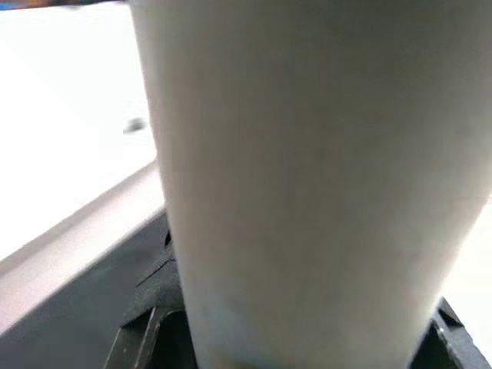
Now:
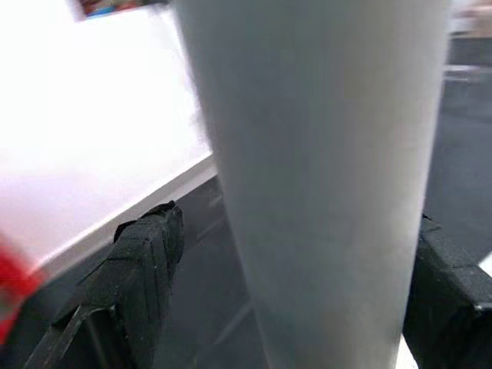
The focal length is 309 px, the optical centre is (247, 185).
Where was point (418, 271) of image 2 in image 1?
on the gripper
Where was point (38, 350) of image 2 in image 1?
on the gripper
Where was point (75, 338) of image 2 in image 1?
on the gripper
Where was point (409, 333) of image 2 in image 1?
on the gripper
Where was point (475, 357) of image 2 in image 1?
out of view
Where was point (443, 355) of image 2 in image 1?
on the gripper
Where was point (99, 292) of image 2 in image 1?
on the gripper
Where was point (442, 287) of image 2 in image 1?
on the gripper
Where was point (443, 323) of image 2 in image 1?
on the gripper
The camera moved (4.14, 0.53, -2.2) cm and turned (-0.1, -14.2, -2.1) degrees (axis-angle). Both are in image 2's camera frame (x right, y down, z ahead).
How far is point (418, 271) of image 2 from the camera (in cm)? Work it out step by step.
Match in image 1: it moves with the camera, so can't triangulate
Depth by eye ≈ 6.9 cm
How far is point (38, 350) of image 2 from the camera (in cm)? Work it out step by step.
Match in image 1: it moves with the camera, so can't triangulate
Depth by eye ≈ 5.4 cm
